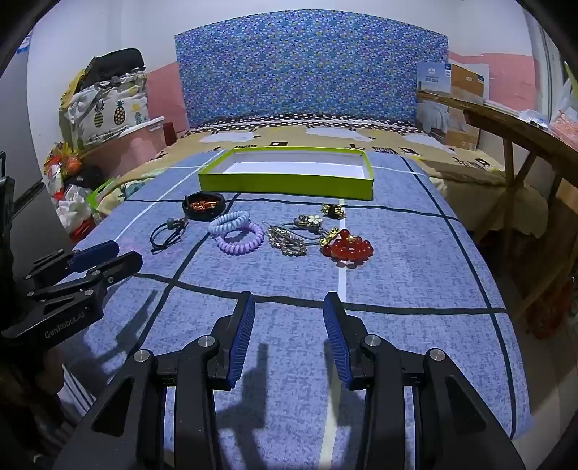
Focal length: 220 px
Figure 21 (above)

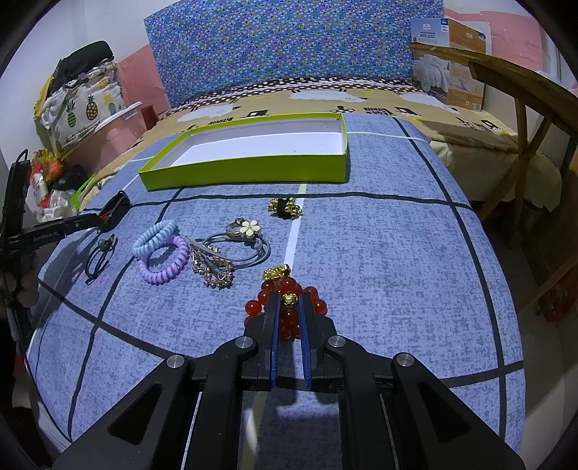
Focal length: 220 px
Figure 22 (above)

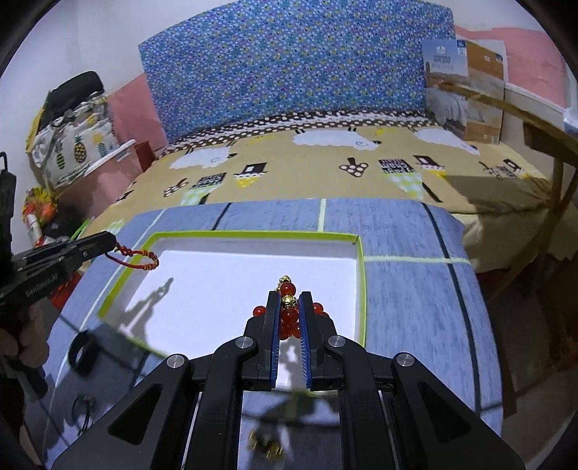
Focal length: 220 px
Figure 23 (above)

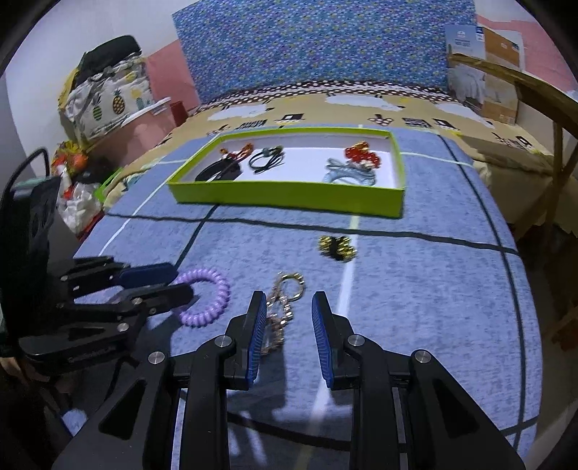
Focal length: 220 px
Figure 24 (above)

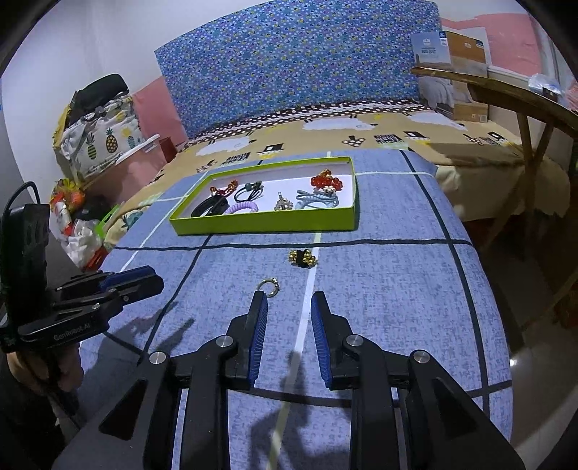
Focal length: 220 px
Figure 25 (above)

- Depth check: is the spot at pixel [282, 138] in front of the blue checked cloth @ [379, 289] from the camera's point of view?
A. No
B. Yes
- A
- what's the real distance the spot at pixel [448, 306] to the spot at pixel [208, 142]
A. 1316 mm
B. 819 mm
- A
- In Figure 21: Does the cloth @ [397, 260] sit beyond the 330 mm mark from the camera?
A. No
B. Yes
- A
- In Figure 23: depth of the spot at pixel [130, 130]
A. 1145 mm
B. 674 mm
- A
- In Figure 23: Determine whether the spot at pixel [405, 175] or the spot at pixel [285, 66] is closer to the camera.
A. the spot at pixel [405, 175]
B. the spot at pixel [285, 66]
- A
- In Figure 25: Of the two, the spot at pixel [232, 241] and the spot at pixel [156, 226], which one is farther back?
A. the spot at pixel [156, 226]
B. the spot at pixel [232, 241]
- A
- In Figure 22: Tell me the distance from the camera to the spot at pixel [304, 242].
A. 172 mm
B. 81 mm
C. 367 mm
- A
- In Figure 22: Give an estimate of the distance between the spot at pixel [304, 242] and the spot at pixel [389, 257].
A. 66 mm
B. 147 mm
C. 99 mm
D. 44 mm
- A
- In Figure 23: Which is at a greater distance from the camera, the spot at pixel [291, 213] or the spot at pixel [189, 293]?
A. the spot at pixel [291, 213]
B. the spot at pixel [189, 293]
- A
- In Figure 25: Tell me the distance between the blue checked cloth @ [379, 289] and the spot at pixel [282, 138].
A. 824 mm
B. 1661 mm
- A
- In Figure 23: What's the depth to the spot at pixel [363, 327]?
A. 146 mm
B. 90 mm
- A
